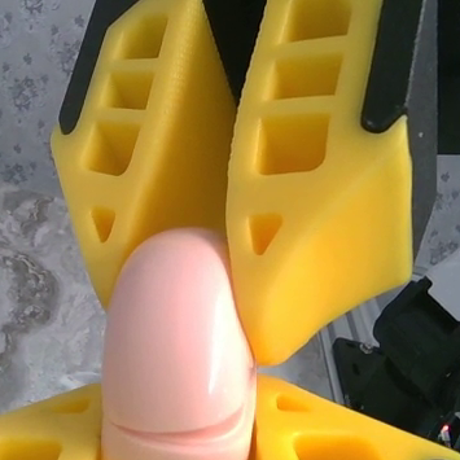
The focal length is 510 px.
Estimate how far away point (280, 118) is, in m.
0.07
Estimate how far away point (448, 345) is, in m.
0.37
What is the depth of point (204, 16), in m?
0.09
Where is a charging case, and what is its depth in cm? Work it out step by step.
Pixel: (175, 347)
Edges: (103, 378), (255, 378)
Span in pixels = 255 - 103 = 152 px
True span ≈ 1.8 cm
Depth = focal length × true span / span in pixels = 510 × 1.8 / 152 = 6.0 cm
